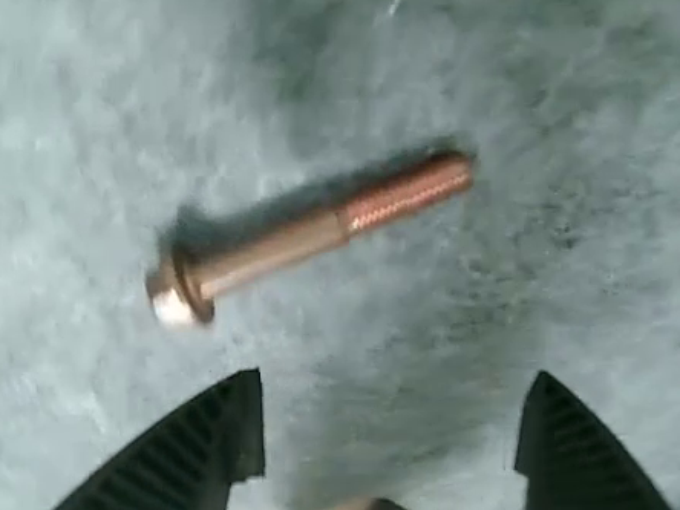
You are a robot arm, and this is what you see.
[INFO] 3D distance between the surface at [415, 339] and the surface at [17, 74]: 115mm
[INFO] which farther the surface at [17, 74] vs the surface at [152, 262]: The surface at [152, 262]
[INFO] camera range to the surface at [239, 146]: 149mm
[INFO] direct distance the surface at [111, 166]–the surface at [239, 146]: 28mm
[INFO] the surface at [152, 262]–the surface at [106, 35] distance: 54mm
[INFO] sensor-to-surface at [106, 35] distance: 133mm
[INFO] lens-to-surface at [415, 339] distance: 187mm
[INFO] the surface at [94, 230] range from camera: 158mm
